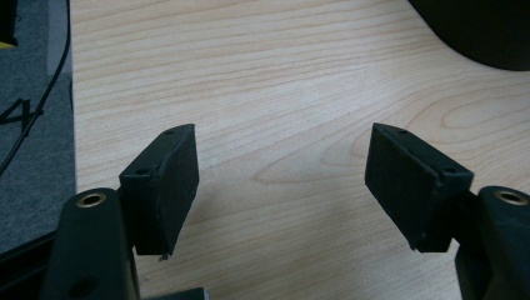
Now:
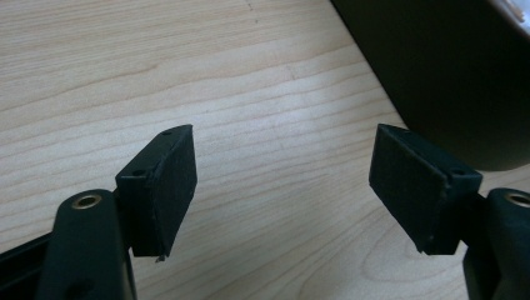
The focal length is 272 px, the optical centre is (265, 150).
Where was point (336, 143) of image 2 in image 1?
[377, 46]
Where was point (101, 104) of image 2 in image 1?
[178, 14]
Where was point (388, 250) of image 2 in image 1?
[426, 122]
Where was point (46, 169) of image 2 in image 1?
[139, 55]
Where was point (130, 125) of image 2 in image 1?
[203, 29]
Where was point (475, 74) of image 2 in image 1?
out of view
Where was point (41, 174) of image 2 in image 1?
[135, 58]
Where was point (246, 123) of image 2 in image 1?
[299, 30]
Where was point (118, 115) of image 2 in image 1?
[192, 22]
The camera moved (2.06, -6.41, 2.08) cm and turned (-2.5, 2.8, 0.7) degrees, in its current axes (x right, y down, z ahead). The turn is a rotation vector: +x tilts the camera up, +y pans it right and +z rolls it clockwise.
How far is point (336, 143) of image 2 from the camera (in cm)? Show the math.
Same point in image 1: (377, 46)
Lens distortion: small
With the camera's turn undone = (377, 46) rotated by (2.5, -2.8, -0.7) degrees = (362, 33)
Parallax in y = 33 - 143 = -110 px
Pixels from centre = 33 - 150 = -117 px
Depth = (focal length * move down - pixels from centre * move ahead) / parallax = (272 * (-6.41) - (-117) * 2.08) / (-110) = (-1743.52 - (-243.36)) / (-110) = -1500.16 / (-110) = 13.6 cm
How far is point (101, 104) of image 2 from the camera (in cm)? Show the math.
Same point in image 1: (178, 14)
Lens distortion: small
With the camera's turn undone = (178, 14) rotated by (2.5, -2.8, -0.7) degrees = (159, -3)
Parallax in y = -3 - 104 = -107 px
Pixels from centre = -3 - 150 = -153 px
Depth = (focal length * move down - pixels from centre * move ahead) / parallax = (272 * (-6.41) - (-153) * 2.08) / (-107) = (-1743.52 - (-318.24)) / (-107) = -1425.28 / (-107) = 13.3 cm
